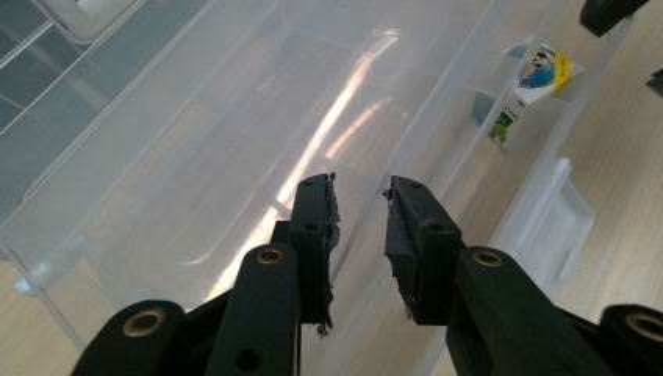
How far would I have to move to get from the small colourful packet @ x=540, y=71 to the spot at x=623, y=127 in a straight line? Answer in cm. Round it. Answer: 10
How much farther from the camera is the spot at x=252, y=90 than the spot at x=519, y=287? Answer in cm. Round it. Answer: 24
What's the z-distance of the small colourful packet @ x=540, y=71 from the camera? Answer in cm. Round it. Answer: 23
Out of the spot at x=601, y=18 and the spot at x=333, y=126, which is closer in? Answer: spot at x=601, y=18
